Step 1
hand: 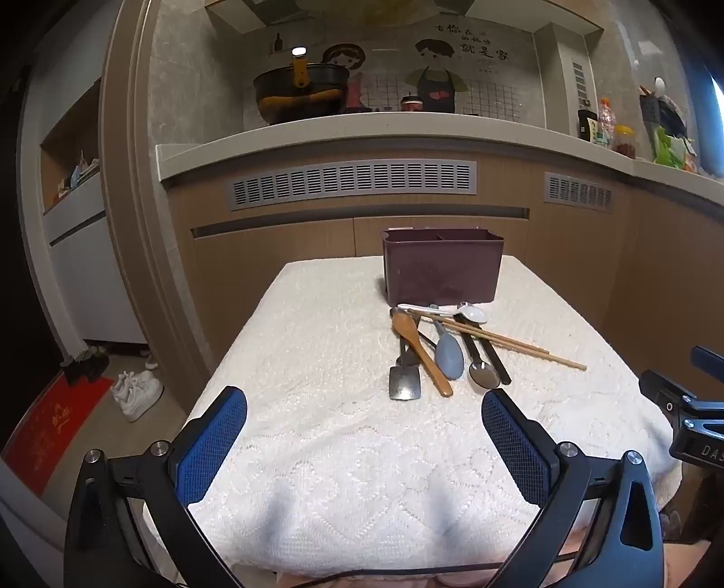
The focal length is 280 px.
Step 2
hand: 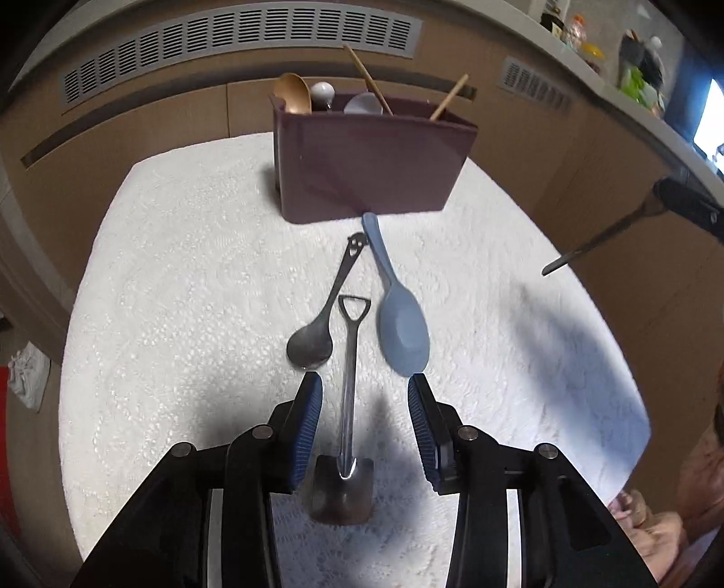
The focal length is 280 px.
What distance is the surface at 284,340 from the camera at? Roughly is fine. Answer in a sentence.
The surface at 284,340 sits about 17 centimeters away.

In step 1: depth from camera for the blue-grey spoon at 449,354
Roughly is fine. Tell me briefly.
Close to 30 centimeters.

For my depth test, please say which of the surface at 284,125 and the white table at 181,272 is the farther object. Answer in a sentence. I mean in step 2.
I think the white table at 181,272.

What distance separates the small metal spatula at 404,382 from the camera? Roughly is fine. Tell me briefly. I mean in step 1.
28 centimeters from the camera.

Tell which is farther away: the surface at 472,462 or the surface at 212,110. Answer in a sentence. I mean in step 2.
That's the surface at 212,110.

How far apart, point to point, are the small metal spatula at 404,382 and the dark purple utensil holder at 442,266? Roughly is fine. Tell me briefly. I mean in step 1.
Looks like 19 centimeters.

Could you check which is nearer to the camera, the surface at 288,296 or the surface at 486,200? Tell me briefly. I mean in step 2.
the surface at 288,296

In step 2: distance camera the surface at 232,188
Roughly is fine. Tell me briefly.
26 centimeters from the camera.

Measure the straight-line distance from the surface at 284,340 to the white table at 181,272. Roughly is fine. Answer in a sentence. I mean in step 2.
The distance is about 11 centimeters.

